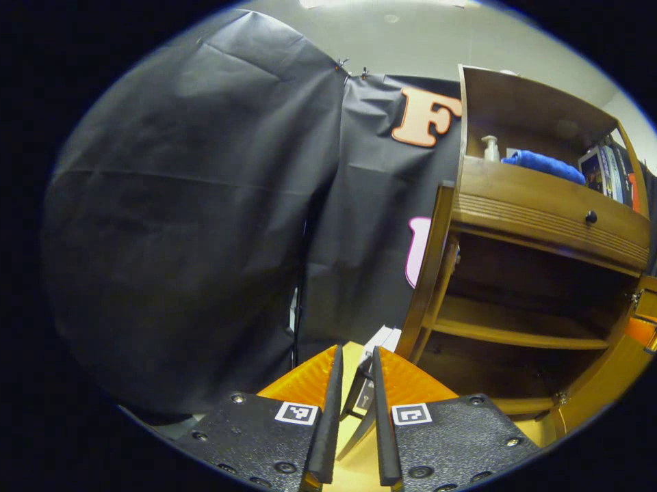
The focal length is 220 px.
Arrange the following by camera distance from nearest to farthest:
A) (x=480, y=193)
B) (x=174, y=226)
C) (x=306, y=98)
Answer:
(x=480, y=193) → (x=174, y=226) → (x=306, y=98)

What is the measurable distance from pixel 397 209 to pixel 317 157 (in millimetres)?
323

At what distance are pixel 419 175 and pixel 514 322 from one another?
23.73 inches

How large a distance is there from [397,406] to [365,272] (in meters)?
0.68

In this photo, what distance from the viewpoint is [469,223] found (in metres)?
0.31

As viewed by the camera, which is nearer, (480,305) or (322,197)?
(480,305)

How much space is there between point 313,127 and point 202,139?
0.37 meters

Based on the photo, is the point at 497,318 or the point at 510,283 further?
the point at 510,283

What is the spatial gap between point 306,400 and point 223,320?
1.678 ft

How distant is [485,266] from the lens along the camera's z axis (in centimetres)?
54.8

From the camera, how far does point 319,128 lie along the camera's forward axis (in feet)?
1.98

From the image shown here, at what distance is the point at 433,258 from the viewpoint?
0.25 meters

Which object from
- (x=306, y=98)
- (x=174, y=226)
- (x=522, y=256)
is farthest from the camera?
(x=306, y=98)

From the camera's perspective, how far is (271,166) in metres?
0.48

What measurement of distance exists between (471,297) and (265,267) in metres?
0.61

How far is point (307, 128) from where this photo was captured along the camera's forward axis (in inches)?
22.35

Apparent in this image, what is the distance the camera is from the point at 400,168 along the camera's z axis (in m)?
0.67

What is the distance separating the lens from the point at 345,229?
2.266 ft

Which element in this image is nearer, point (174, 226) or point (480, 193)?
point (480, 193)

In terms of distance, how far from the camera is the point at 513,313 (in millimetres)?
412

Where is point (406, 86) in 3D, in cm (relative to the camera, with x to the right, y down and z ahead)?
(30.7, -81.6, 67.8)

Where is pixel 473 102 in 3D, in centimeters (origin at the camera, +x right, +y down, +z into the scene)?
(46.9, -58.1, 47.1)

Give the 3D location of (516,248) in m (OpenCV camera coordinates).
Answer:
(0.567, 0.006, 0.486)
